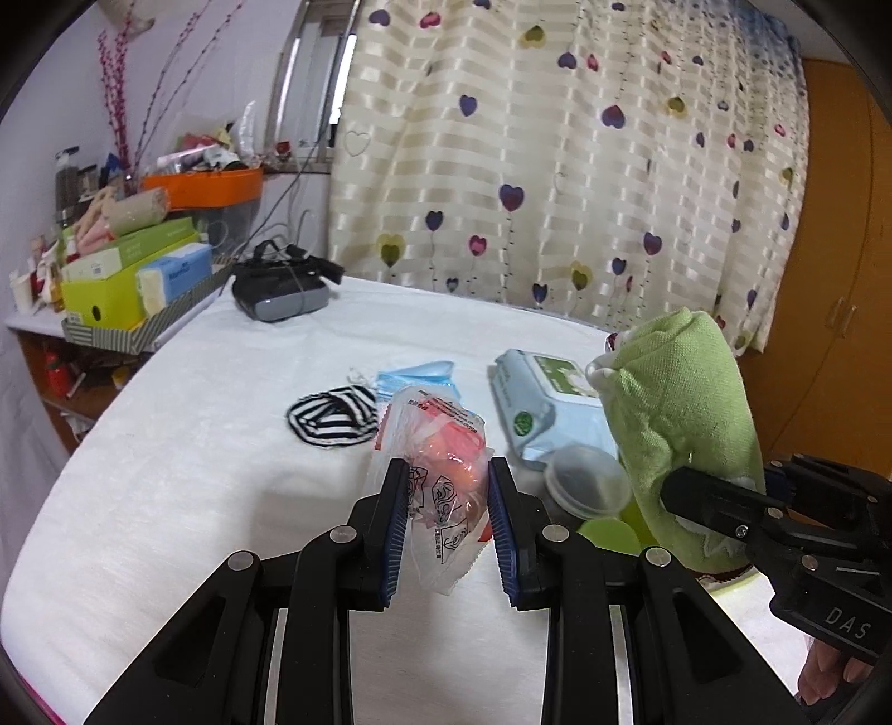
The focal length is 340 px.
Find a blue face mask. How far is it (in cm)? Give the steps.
Position in the image: (432, 373)
Opposite edges: (375, 381), (451, 380)
Size in the image = √((451 - 375)² + (381 - 380)²) = 76 px
Actual size ≈ 8.1 cm
Distance = focal length × actual size / size in the image = 340 × 8.1 / 76 = 36.2 cm
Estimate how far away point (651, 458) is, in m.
0.105
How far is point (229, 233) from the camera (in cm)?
63.1
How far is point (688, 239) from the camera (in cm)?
72.2
